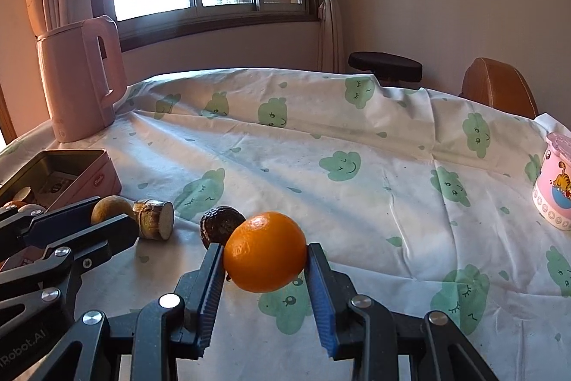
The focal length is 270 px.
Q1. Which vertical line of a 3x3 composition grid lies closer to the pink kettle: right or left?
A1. Left.

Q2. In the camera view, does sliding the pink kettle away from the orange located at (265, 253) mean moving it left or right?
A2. Left.

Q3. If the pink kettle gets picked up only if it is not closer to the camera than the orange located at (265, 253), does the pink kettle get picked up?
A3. Yes.

